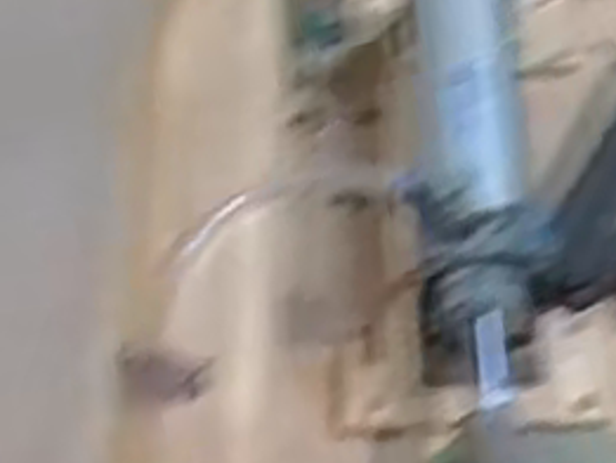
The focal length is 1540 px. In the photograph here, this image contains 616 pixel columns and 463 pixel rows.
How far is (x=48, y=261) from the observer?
59.6 centimetres

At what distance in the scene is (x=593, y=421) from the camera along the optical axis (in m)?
0.693

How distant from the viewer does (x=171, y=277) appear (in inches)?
25.61

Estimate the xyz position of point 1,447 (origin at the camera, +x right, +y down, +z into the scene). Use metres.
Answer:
(-0.106, 0.075, 0.550)

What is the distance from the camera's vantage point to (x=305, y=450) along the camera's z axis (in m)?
0.693

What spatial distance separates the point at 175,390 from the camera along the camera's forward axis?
622mm

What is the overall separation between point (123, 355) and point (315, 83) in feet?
0.881

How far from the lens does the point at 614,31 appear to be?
2.856ft

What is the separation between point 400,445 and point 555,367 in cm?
8.3

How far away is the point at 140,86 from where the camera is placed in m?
0.690

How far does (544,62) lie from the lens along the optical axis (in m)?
0.862

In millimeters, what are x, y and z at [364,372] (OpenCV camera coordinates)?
(26, 65, 717)

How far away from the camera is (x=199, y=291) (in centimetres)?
64.8

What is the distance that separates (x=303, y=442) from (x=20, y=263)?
6.67 inches

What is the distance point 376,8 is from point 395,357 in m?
0.242

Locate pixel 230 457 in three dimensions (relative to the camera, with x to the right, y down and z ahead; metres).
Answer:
(-0.031, 0.089, 0.612)
